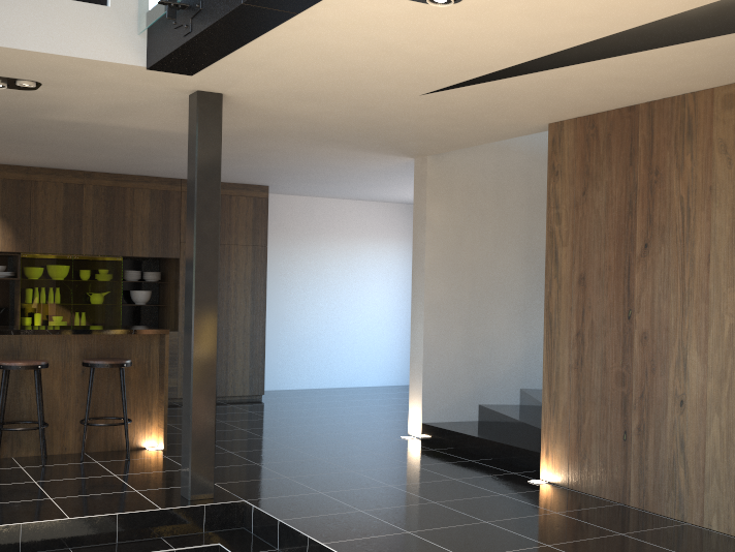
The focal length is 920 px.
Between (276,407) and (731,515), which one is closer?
(731,515)

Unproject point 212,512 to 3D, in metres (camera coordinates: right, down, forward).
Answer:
(-1.01, 1.53, 5.90)

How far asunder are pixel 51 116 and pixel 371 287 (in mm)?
6885

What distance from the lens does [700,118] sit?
5716mm

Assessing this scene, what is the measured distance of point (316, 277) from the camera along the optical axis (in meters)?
12.9

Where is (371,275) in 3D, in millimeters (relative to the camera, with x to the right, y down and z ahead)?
(52, -6, 13336)

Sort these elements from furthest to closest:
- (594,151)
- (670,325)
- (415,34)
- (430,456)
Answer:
(430,456), (594,151), (670,325), (415,34)

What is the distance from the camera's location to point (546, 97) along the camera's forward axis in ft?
19.8

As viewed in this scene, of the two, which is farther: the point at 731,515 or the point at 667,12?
the point at 731,515

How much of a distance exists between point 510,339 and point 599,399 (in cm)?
260

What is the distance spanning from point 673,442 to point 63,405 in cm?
477

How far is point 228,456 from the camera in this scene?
7583 millimetres

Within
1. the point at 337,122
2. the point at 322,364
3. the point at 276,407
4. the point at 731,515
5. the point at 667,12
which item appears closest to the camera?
the point at 667,12

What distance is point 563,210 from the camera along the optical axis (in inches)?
267

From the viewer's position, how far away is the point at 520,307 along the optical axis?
8.99 metres

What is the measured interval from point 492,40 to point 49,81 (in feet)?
9.53

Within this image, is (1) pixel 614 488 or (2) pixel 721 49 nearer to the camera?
(2) pixel 721 49

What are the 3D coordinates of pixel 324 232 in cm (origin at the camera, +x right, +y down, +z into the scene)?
(-61, -62, 1296)

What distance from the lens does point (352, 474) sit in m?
6.94

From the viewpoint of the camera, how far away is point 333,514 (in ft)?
18.7

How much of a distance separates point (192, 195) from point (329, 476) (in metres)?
2.37

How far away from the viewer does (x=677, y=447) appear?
578cm

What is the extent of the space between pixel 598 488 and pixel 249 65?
3696 millimetres
